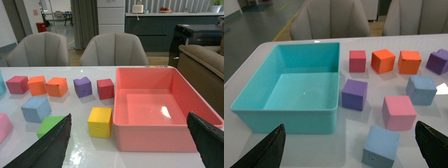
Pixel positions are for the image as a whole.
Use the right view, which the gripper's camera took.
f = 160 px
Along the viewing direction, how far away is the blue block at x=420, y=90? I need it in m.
Around 0.416 m.
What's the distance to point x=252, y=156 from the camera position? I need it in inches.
Around 2.7 in.
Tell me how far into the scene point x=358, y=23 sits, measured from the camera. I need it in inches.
Around 36.4 in.
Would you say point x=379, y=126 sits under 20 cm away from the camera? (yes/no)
No.
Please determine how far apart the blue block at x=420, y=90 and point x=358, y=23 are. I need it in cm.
Around 63.0 cm.
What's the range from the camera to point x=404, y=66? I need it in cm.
Around 54.9 cm.
